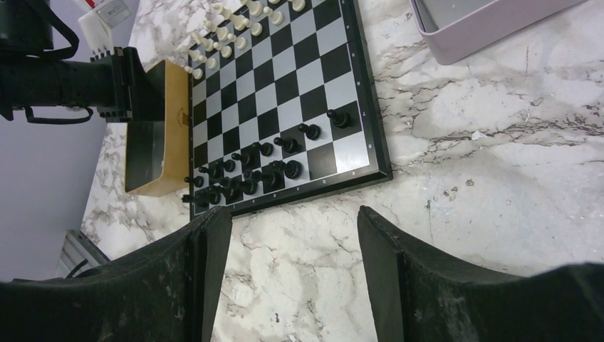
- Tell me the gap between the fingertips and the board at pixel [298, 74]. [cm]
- Measured at the fingertips, my distance to the board at pixel [298, 74] is 22.7 centimetres.
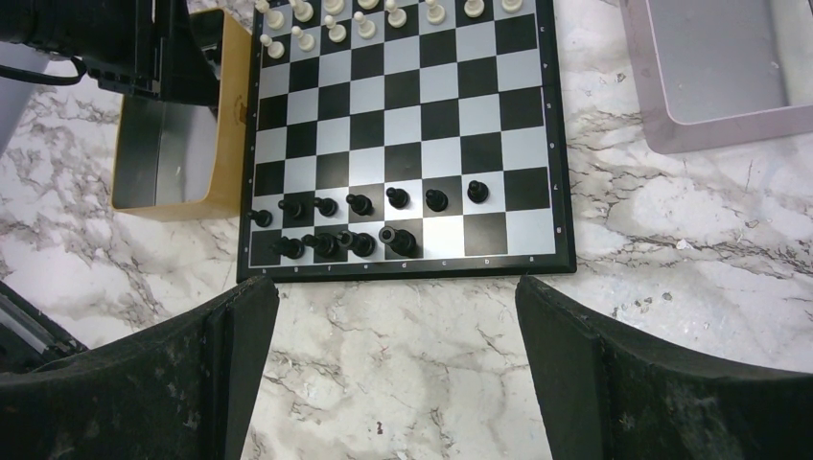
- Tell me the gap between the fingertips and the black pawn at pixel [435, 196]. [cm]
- Measured at the fingertips, my distance to the black pawn at pixel [435, 196] is 17.1 centimetres.
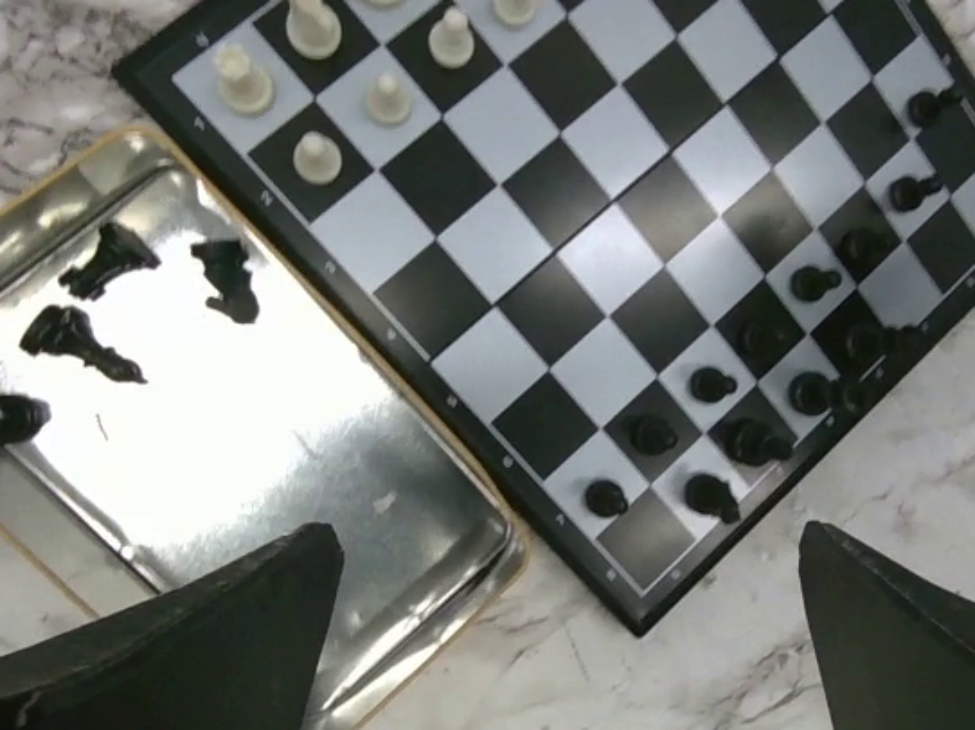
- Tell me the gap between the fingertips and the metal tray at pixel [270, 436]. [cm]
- Measured at the fingertips, my distance to the metal tray at pixel [270, 436] is 18.7 centimetres.
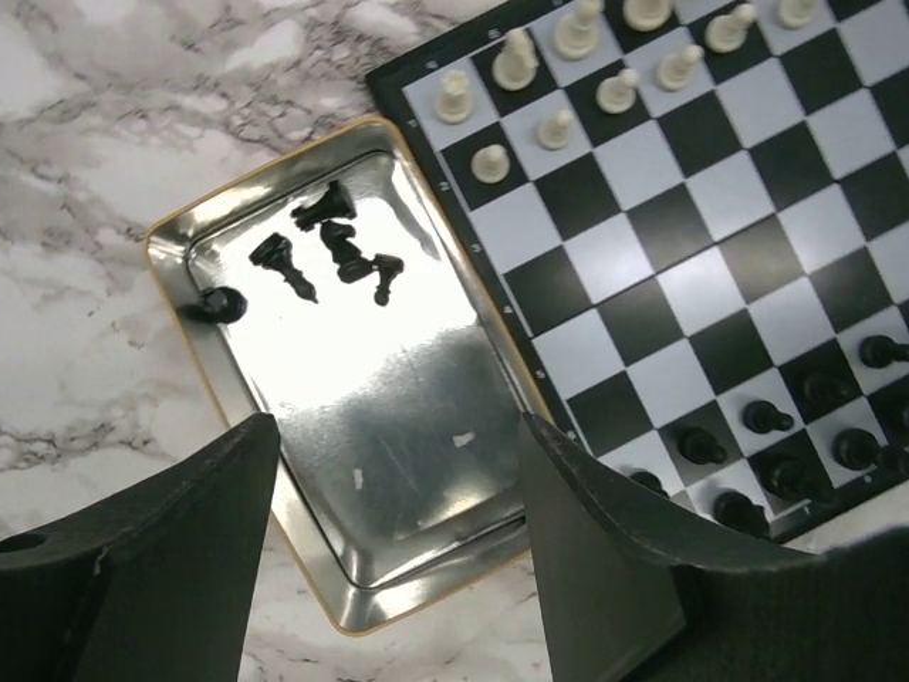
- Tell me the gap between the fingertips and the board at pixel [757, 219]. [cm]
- Measured at the fingertips, my distance to the board at pixel [757, 219] is 22.2 centimetres.
